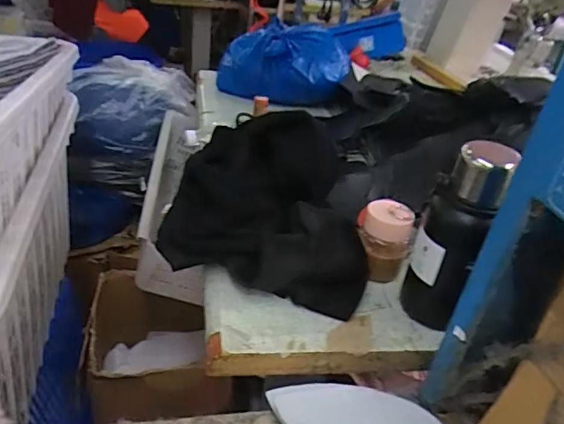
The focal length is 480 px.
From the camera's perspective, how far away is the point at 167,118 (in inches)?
49.75

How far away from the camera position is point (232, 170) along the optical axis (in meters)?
0.696

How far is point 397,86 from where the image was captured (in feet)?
4.395

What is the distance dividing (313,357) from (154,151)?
0.852 m

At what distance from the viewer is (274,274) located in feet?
2.088

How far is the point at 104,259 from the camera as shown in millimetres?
1238

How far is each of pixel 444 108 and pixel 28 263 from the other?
821 mm

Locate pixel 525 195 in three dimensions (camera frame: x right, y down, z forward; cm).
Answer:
(21.4, -1.4, 43.2)

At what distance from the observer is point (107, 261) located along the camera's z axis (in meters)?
1.237

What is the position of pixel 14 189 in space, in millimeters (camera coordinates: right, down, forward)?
(-393, -32, 703)

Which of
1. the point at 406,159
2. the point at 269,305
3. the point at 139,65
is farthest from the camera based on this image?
the point at 139,65

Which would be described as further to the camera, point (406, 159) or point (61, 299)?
point (61, 299)

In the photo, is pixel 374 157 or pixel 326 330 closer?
pixel 326 330

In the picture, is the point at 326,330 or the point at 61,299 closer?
the point at 326,330

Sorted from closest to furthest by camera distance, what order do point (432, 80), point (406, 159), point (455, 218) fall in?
point (455, 218)
point (406, 159)
point (432, 80)

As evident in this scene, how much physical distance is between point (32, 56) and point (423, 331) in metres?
0.862

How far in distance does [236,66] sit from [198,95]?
0.549 feet

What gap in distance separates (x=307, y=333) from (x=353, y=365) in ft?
0.225

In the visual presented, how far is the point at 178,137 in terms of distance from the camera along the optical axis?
1.279m

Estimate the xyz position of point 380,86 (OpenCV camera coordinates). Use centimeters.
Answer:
(27.3, -34.7, 134.6)

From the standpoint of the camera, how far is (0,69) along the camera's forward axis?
917mm

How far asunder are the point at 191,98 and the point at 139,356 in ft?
2.426

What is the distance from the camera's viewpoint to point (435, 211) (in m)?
0.595
